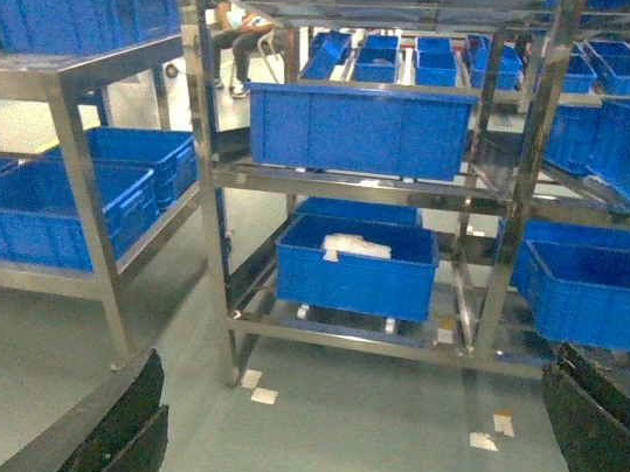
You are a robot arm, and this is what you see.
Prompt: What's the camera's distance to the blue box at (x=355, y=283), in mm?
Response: The depth is 1237 millimeters.

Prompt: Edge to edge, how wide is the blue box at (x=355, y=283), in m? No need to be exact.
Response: 0.40 meters or so.

